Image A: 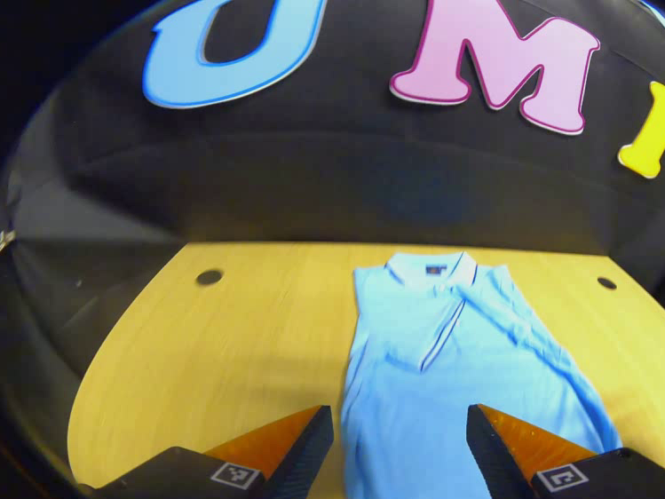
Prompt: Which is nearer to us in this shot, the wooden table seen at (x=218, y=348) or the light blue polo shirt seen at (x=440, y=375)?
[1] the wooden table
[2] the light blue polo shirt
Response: 2

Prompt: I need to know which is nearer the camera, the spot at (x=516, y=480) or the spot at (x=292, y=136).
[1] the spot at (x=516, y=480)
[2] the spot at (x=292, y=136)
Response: 1

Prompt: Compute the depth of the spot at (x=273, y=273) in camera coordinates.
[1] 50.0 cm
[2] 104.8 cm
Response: 1

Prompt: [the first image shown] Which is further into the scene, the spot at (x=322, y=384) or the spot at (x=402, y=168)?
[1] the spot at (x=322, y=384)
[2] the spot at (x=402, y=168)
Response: 2

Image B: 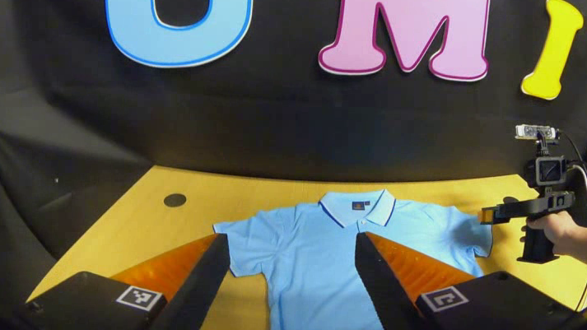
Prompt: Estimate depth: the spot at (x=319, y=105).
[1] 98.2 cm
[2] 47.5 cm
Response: 2

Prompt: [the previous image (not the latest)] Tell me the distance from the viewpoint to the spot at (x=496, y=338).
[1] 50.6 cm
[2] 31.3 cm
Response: 2

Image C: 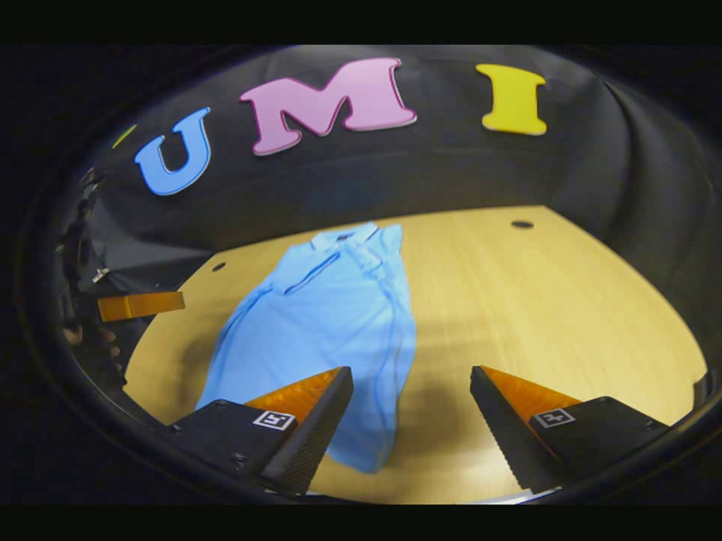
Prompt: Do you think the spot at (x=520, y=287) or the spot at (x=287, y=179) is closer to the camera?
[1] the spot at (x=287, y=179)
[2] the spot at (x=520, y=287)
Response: 2

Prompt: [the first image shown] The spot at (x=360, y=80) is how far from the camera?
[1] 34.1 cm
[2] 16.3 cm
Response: 1

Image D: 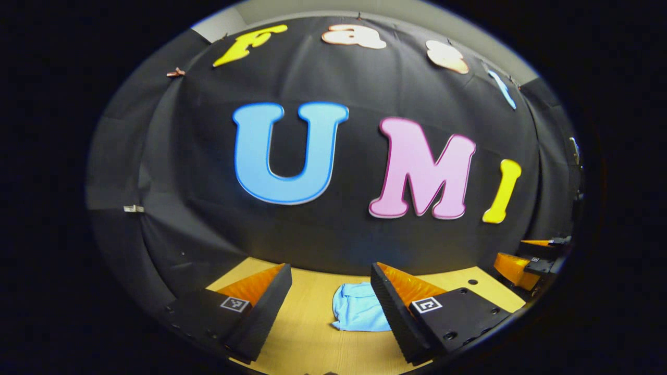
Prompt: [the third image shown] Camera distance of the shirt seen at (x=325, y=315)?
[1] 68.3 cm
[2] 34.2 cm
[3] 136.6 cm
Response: 2

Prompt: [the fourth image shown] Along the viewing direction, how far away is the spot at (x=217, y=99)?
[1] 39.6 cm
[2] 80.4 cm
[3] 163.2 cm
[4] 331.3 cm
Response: 1

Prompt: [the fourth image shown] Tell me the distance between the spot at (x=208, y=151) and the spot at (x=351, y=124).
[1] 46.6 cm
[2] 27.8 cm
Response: 1

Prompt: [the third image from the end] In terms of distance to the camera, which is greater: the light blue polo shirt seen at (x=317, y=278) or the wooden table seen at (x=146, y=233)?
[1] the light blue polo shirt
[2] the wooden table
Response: 2

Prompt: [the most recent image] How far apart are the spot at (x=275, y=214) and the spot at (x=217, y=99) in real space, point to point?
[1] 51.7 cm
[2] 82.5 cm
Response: 1

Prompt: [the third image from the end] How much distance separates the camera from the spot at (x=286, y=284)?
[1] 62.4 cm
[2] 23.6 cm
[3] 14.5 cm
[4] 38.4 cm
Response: 4

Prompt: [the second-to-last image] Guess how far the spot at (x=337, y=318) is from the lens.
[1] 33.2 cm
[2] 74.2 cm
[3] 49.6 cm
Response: 1

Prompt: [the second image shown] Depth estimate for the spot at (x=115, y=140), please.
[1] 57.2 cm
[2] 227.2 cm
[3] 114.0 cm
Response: 1

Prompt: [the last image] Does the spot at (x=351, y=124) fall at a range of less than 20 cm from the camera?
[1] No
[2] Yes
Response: 1

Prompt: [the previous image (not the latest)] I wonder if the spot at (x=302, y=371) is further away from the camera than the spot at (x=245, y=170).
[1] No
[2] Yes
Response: 1

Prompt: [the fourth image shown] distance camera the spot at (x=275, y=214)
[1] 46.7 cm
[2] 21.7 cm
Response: 1

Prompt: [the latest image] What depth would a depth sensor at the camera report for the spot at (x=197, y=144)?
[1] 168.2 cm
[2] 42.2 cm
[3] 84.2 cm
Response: 2

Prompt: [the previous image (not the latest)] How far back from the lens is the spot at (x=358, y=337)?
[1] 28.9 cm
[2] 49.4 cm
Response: 1

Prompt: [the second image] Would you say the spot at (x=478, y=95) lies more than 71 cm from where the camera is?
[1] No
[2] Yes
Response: 1

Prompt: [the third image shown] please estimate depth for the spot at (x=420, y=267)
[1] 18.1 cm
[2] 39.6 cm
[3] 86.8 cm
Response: 2

